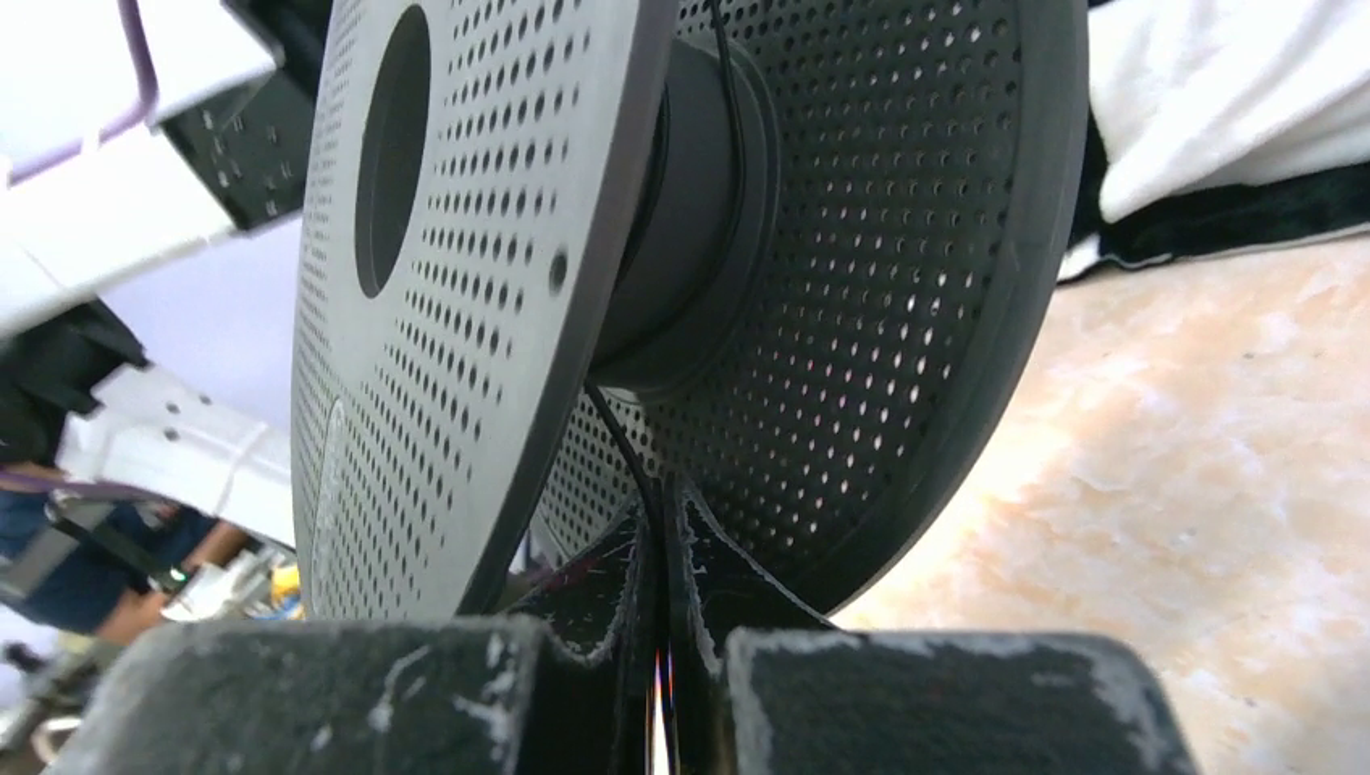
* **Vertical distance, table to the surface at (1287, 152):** 39 millimeters.
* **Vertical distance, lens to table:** 298 millimeters.
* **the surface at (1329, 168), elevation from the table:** 22 millimeters.
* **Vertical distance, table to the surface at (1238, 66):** 90 millimeters.
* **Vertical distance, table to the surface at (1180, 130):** 71 millimeters.
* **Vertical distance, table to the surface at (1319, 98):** 67 millimeters.
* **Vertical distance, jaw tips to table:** 220 millimeters.
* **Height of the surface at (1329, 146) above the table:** 36 millimeters.
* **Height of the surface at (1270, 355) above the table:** 0 millimeters.
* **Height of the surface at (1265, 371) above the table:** 0 millimeters.
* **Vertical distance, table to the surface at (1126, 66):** 105 millimeters.
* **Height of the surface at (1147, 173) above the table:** 54 millimeters.
